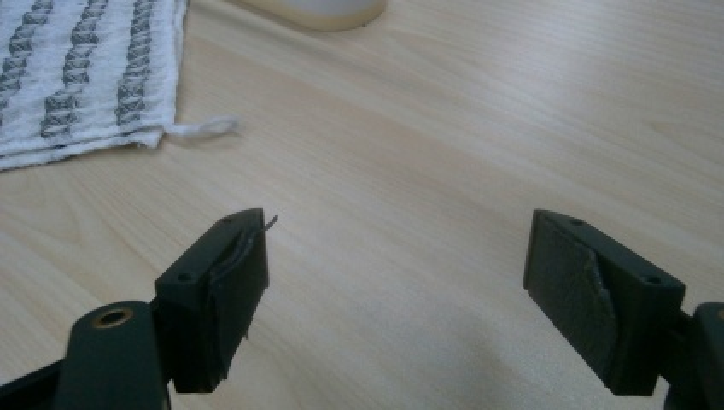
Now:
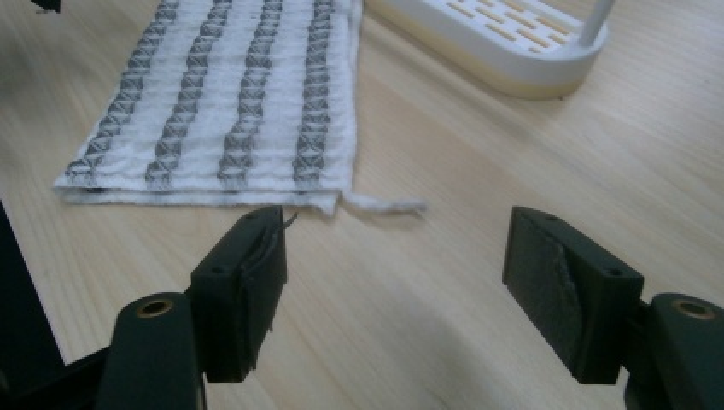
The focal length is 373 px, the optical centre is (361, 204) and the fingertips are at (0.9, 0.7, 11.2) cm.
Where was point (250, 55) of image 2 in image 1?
[75, 34]
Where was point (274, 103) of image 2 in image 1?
[99, 69]
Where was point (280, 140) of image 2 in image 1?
[103, 95]
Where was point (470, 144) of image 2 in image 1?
[283, 72]
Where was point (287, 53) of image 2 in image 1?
[114, 28]
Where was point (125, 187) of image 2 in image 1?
out of view
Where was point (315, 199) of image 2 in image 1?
[138, 136]
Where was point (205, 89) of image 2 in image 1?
[29, 68]
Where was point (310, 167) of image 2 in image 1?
[132, 111]
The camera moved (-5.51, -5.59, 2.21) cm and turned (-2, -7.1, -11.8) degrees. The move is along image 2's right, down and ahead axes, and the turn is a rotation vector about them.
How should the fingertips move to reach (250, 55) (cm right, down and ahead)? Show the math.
In image 1: (75, 34)
Lens distortion: small
Corrected for the turn = (75, 34) rotated by (2, 7.1, 11.8) degrees = (176, -16)
Parallax in x = 176 - 250 = -74 px
Pixels from centre = 176 - 361 = -185 px
Depth = (focal length * move right - pixels from centre * move ahead) / parallax = (373 * (-5.51) - (-185) * 2.21) / (-74) = (-2055.23 - (-408.85)) / (-74) = -1646.38 / (-74) = 22.2 cm
Right of the camera = (x - centre x) * depth / focal length = (250 - 361) * 22.2 / 373 = -6.6 cm
Down from the camera = (y - centre y) * depth / focal length = (55 - 204) * 22.2 / 373 = -8.9 cm
From the fingertips = (right, down, depth) - fingertips = (-6.6, -8.9, 22.2) - (0.9, 0.7, 11.2) = (-7.5, -9.6, 11.0) cm
Between the fingers? no
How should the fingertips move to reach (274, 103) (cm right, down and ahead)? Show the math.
In image 1: (99, 69)
Lens distortion: small
Corrected for the turn = (99, 69) rotated by (2, 7.1, 11.8) degrees = (191, 20)
Parallax in x = 191 - 274 = -83 px
Pixels from centre = 191 - 361 = -170 px
Depth = (focal length * move right - pixels from centre * move ahead) / parallax = (373 * (-5.51) - (-170) * 2.21) / (-83) = (-2055.23 - (-375.7)) / (-83) = -1679.53 / (-83) = 20.2 cm
Right of the camera = (x - centre x) * depth / focal length = (274 - 361) * 20.2 / 373 = -4.7 cm
Down from the camera = (y - centre y) * depth / focal length = (103 - 204) * 20.2 / 373 = -5.5 cm
From the fingertips = (right, down, depth) - fingertips = (-4.7, -5.5, 20.2) - (0.9, 0.7, 11.2) = (-5.6, -6.2, 9.0) cm
Between the fingers? no
